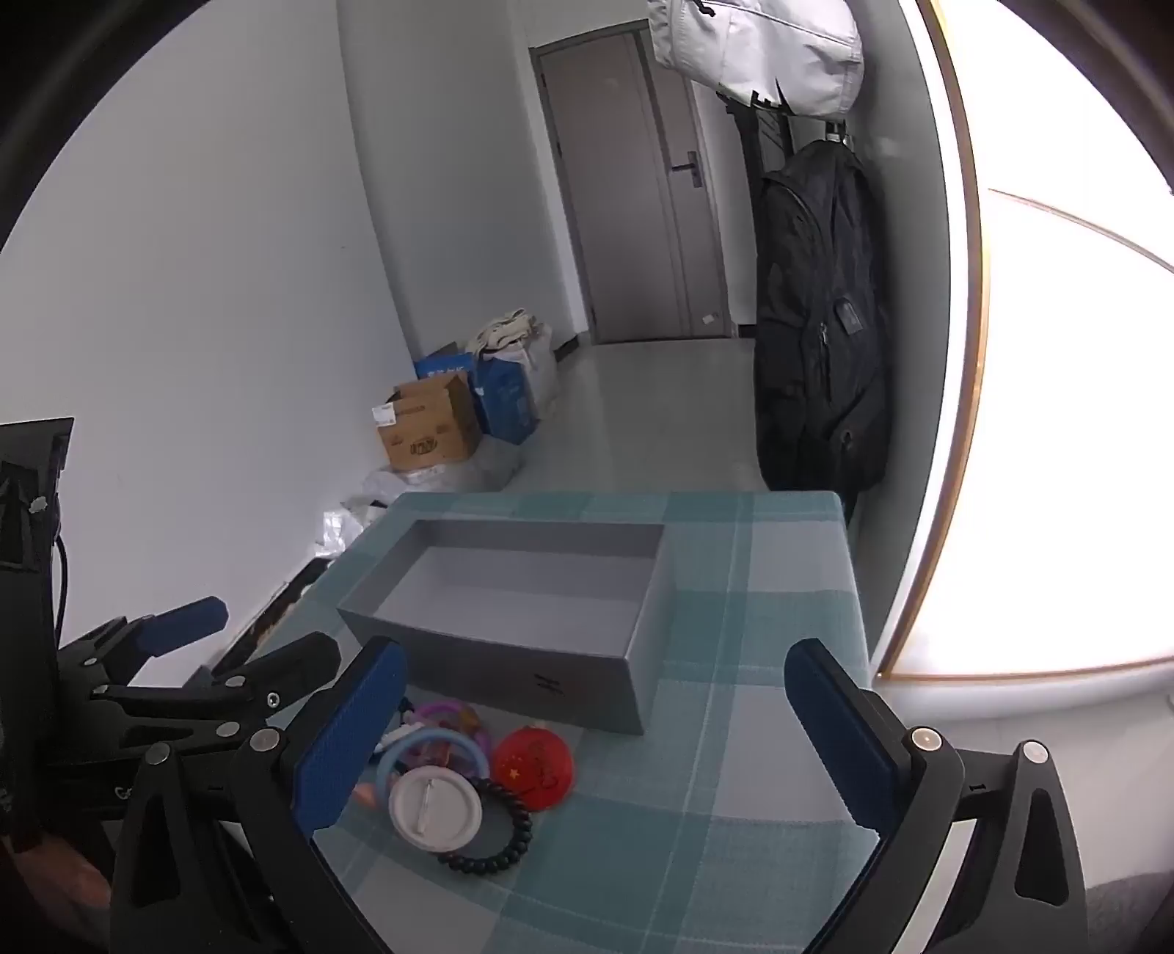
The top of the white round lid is 1.2 inches above the table.
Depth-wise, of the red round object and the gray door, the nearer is the red round object.
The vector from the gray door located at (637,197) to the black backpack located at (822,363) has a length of 88.5 inches.
